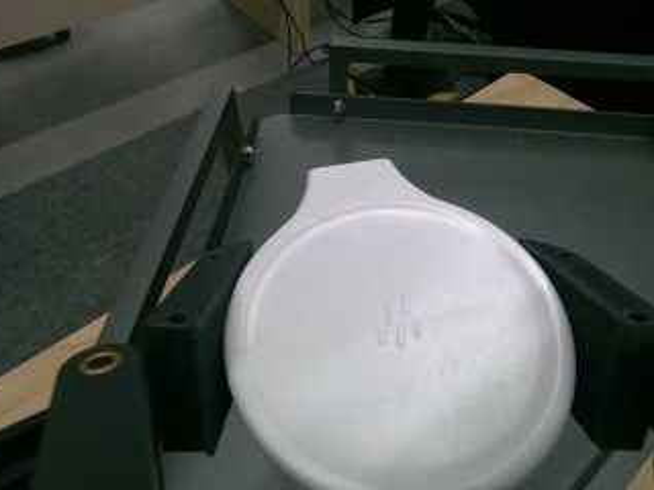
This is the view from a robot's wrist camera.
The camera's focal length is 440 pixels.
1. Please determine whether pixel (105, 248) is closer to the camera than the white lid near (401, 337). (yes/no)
no
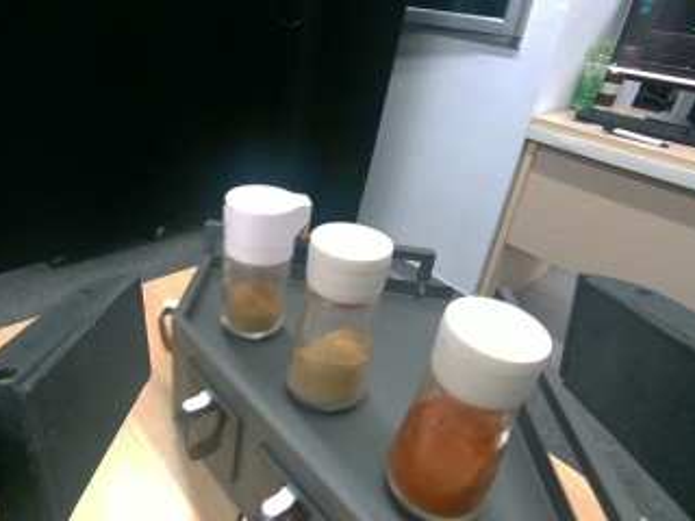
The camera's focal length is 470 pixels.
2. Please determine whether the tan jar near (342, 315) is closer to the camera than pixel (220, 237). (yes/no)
yes
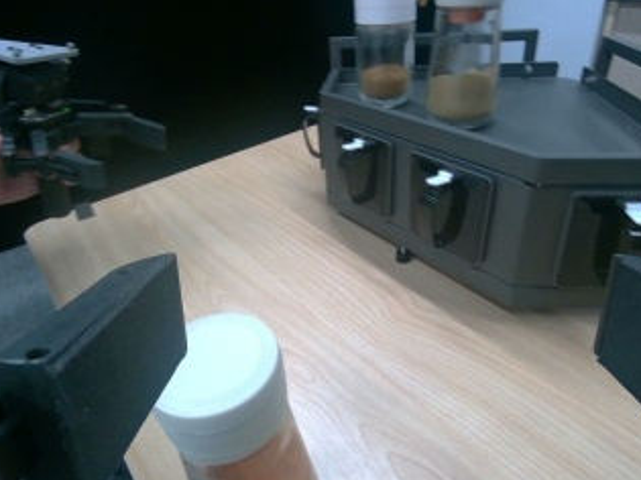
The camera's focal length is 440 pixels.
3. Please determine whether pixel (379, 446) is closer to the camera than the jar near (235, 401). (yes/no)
no
